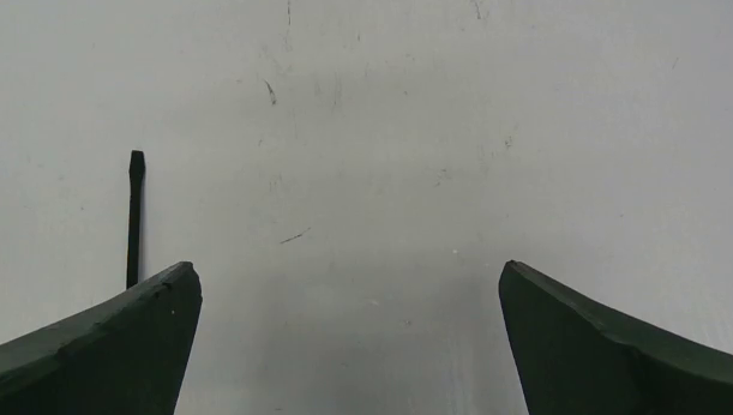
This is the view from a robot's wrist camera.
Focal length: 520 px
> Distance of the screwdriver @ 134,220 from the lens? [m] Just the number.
0.219
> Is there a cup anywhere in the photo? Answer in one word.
No
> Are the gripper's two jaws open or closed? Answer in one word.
Open
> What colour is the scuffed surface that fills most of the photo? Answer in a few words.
Light grey
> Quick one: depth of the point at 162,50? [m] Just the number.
0.247
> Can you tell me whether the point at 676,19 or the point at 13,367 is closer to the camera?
point at 13,367
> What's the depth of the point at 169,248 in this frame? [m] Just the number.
0.216
